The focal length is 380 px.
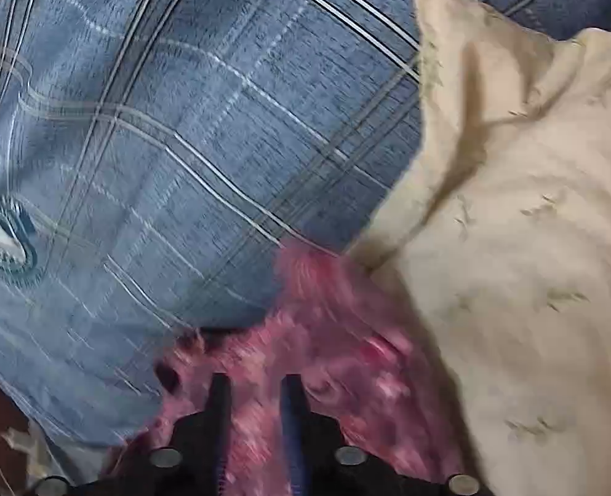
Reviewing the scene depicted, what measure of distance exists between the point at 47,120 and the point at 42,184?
2.97 inches

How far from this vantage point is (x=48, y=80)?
8.60 inches

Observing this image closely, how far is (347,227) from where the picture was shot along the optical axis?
0.269 meters

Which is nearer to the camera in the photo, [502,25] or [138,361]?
[502,25]

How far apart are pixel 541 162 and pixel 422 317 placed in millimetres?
108

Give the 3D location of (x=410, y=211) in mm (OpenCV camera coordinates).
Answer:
(66, -24, 230)

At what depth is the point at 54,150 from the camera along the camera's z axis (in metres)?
0.262

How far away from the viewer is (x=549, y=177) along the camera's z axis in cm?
16.0

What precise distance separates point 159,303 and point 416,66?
303 millimetres

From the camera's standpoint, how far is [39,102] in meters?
0.229

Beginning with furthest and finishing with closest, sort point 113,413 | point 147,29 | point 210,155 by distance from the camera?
point 113,413
point 210,155
point 147,29

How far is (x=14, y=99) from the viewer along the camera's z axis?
0.227m

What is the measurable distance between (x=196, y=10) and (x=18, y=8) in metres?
0.154

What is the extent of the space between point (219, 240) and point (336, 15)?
7.50 inches

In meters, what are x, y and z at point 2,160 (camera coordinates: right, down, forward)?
(-0.275, -0.092, 0.261)

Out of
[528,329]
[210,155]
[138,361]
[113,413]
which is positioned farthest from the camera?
[113,413]

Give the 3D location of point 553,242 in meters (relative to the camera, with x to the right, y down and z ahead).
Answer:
(0.119, -0.006, 0.152)

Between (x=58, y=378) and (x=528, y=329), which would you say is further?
(x=58, y=378)

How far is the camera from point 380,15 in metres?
0.187

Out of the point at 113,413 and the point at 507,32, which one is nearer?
the point at 507,32

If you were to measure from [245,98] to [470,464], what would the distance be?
243 millimetres

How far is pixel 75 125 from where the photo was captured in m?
0.248

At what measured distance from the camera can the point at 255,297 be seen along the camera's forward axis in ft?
1.055
